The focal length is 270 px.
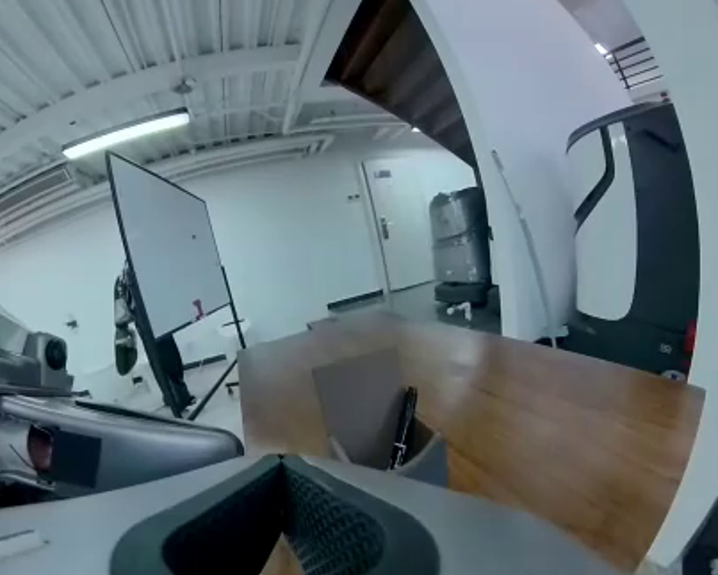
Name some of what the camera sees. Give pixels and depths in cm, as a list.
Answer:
- holder (367,408): 21.9 cm

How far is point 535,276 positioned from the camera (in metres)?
1.184

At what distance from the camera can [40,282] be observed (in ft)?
6.348

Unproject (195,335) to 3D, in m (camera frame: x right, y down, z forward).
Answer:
(-1.931, 0.559, 2.761)

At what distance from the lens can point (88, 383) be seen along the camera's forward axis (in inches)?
69.43

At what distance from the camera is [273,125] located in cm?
300.6

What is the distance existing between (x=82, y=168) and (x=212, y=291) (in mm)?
2579

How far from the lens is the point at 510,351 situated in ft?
1.760

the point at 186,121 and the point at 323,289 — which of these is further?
the point at 323,289

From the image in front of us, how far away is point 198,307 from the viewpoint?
4.567 ft

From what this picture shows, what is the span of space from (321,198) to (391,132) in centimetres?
147.3

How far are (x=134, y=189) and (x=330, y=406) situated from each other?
1.358 metres

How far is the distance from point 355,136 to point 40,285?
490.3cm

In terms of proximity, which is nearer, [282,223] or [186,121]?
[186,121]

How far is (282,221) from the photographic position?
11.092ft

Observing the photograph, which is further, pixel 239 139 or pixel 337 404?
pixel 239 139

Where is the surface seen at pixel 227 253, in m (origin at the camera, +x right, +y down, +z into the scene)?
(-1.619, -0.456, 3.082)

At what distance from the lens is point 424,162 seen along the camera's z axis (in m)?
4.333
